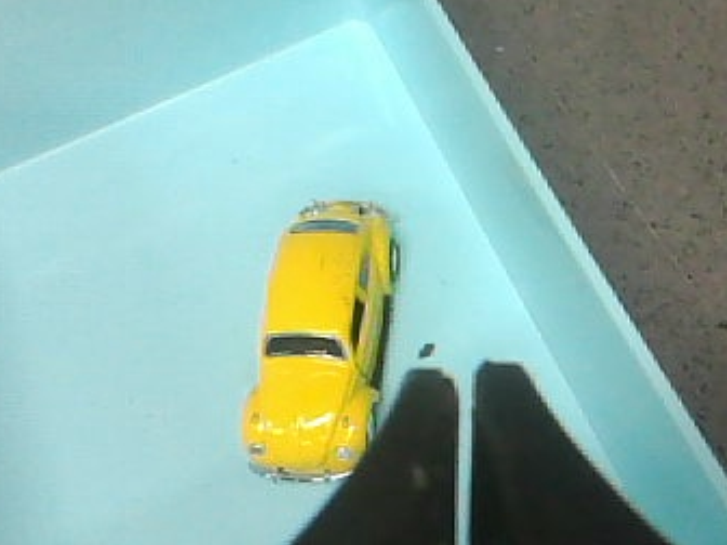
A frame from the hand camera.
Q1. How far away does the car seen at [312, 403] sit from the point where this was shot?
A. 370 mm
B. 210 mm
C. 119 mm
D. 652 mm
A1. A

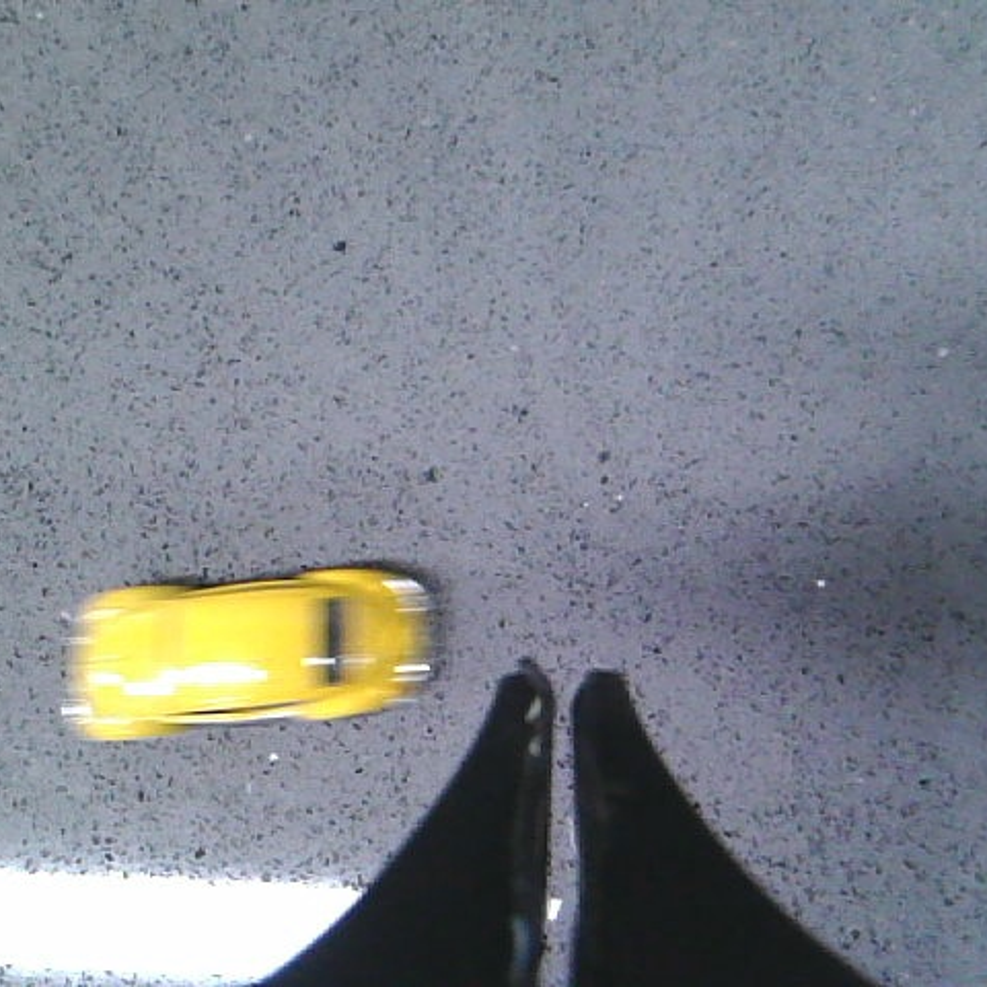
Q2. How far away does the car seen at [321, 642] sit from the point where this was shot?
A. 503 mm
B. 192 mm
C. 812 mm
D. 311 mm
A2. D

